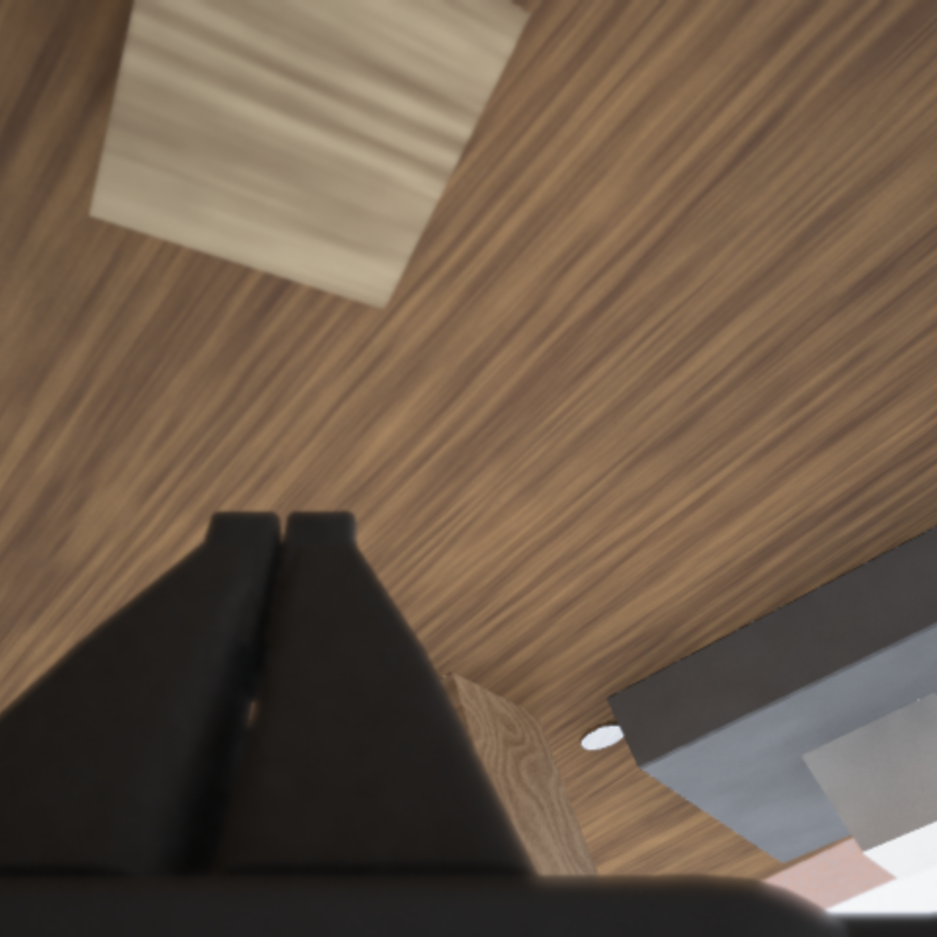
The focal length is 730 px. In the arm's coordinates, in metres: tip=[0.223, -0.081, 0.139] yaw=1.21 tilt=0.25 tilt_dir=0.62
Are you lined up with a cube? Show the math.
Cube: at (299, 127)
Where the gripper would land: (256, 315)
Offset right in the picture ≈ 0.008 m
Offset up in the picture ≈ 0.042 m
Picture right, in the arm's axes = (cos(yaw), sin(yaw)) = (cos(1.21), sin(1.21)) = (0.353, 0.936)
Picture up, in the arm's axes = (-sin(yaw), cos(yaw)) = (-0.936, 0.353)
Move = offset right * picture right + offset up * picture up = 0.008 * (0.353, 0.936) + 0.042 * (-0.936, 0.353) = (-0.036, 0.022) m
New position = tip + move = (0.223, -0.081) + (-0.036, 0.022) = (0.187, -0.059) m
Length of the move = sqrt((-0.036)^2 + 0.022^2) = 0.042 m
Lined up (within 0.02 m)? 0.042 >= 0.02, so no
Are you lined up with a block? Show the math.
Block: at (916, 789)
Where the gripper would land: (256, 315)
Offset right in the picture ≈ 0.190 m
Offset up in the picture ≈ -0.176 m
Picture right, in the arm's axes = (cos(yaw), sin(yaw)) = (cos(1.21), sin(1.21)) = (0.353, 0.936)
Picture up, in the arm's axes = (-sin(yaw), cos(yaw)) = (-0.936, 0.353)
Move = offset right * picture right + offset up * picture up = 0.190 * (0.353, 0.936) + (-0.176) * (-0.936, 0.353) = (0.232, 0.116) m
New position = tip + move = (0.223, -0.081) + (0.232, 0.116) = (0.455, 0.035) m
Length of the move = sqrt(0.232^2 + 0.116^2) = 0.259 m
Lined up (within 0.02 m)? 0.259 >= 0.02, so no
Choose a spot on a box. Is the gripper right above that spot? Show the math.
Box: at (838, 678)
Where the gripper would land: (256, 315)
Offset right in the picture ≈ 0.160 m
Offset up in the picture ≈ -0.134 m
Picture right, in the arm's axes = (cos(yaw), sin(yaw)) = (cos(1.21), sin(1.21)) = (0.353, 0.936)
Picture up, in the arm's axes = (-sin(yaw), cos(yaw)) = (-0.936, 0.353)
Move = offset right * picture right + offset up * picture up = 0.160 * (0.353, 0.936) + (-0.134) * (-0.936, 0.353) = (0.182, 0.102) m
New position = tip + move = (0.223, -0.081) + (0.182, 0.102) = (0.405, 0.021) m
Length of the move = sqrt(0.182^2 + 0.102^2) = 0.209 m
Lined up (within 0.02 m)? 0.209 >= 0.02, so no
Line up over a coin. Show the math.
Coin: at (602, 734)
Where the gripper would land: (256, 315)
Offset right in the picture ≈ 0.105 m
Offset up in the picture ≈ -0.197 m
Picture right, in the arm's axes = (cos(yaw), sin(yaw)) = (cos(1.21), sin(1.21)) = (0.353, 0.936)
Picture up, in the arm's axes = (-sin(yaw), cos(yaw)) = (-0.936, 0.353)
Move = offset right * picture right + offset up * picture up = 0.105 * (0.353, 0.936) + (-0.197) * (-0.936, 0.353) = (0.221, 0.029) m
New position = tip + move = (0.223, -0.081) + (0.221, 0.029) = (0.444, -0.052) m
Length of the move = sqrt(0.221^2 + 0.029^2) = 0.223 m
Lined up to begin with (within 0.02 m)? 0.223 >= 0.02, so no
